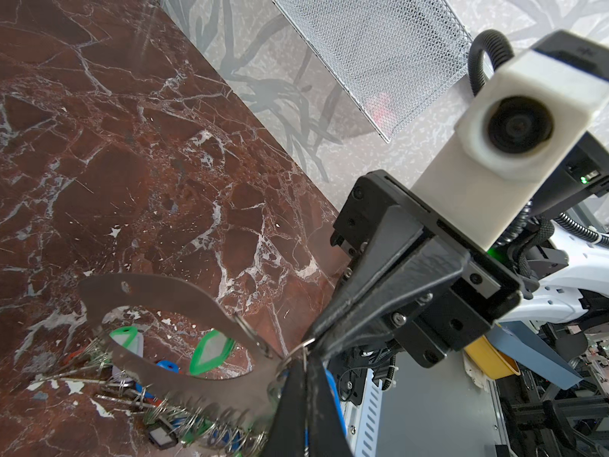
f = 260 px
Please verify whether the lens is less than 180 mm from the surface at (288, 266). (yes/no)
=> No
What is the true 3D distance from the surface at (288, 266) to the surface at (394, 411) in millimetres?
=> 290 mm
Distance of the surface at (378, 287) relative to the surface at (330, 223) in millimetres?
=> 479 mm
Along the viewing direction, how far away is the surface at (30, 251) in millimetres?
=> 236 mm
What is the Euclidean distance between the surface at (84, 406) and the surface at (30, 251) in millimetres?
=> 138 mm
